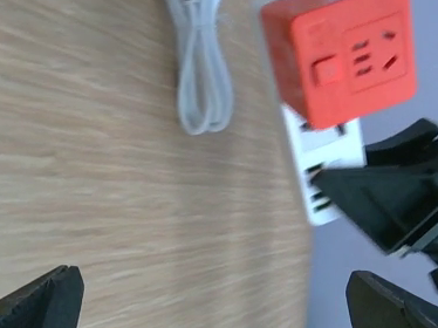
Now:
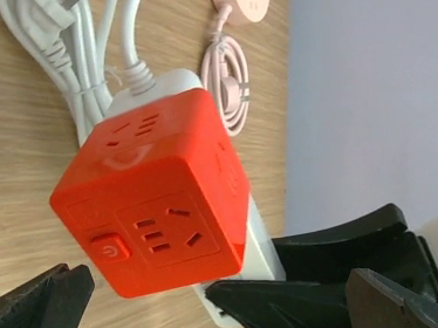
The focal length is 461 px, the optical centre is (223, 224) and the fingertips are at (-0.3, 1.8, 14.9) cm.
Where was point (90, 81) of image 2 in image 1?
[207, 19]
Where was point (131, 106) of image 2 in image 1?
out of view
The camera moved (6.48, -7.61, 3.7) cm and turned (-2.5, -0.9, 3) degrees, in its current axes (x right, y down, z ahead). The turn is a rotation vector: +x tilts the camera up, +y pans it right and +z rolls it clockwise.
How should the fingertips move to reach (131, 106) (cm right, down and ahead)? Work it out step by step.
In image 1: out of view, so can't triangulate
Depth ≈ 21.0 cm
Right of the camera = (x − centre x) × depth ÷ focal length = (131 − 223) × 21.0 ÷ 461 = -4.2 cm
Down from the camera = (y − centre y) × depth ÷ focal length = (106 − 224) × 21.0 ÷ 461 = -5.4 cm
Offset = (right, down, depth) − fingertips = (-4.2, -5.4, 21.0) − (-0.3, 1.8, 14.9) = (-3.9, -7.2, 6.1) cm
If I closed now, would that point be between the fingertips? no
